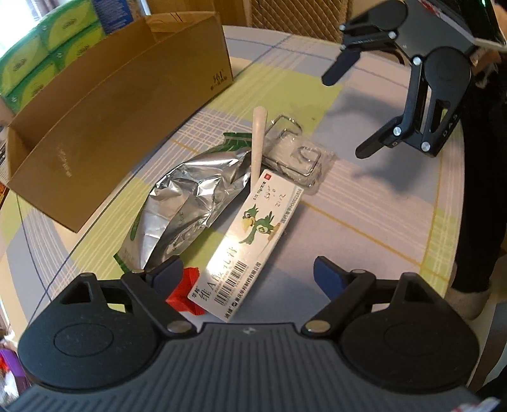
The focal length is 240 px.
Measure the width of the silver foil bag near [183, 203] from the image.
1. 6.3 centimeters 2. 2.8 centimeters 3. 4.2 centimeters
1
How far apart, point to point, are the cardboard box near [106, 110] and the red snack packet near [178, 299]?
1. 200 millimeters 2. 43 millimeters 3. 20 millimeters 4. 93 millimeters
1
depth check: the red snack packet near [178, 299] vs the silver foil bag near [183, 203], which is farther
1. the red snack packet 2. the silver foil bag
2
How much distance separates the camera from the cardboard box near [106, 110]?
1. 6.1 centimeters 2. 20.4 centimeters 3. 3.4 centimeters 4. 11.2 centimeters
2
